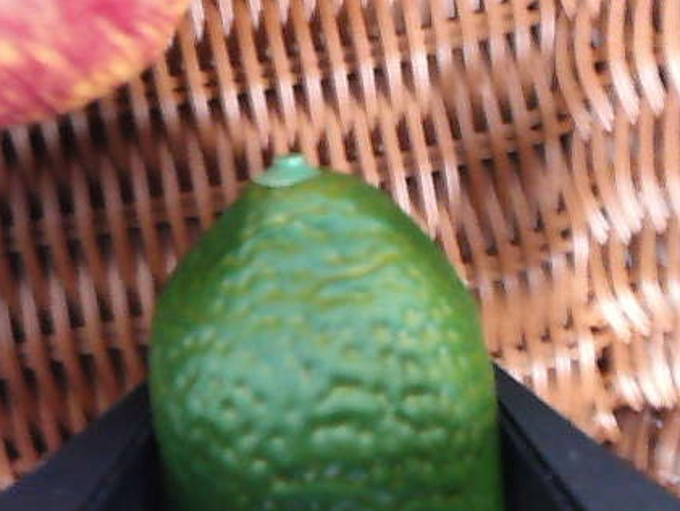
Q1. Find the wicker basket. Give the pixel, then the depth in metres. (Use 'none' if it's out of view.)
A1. 643,138, 0.131 m

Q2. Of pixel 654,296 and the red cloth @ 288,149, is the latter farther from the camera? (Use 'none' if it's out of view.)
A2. none

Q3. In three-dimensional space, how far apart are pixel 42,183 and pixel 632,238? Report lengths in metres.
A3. 0.112 m.

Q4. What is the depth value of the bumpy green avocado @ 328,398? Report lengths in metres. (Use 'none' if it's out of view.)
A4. 0.085 m.

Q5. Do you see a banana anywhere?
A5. No.

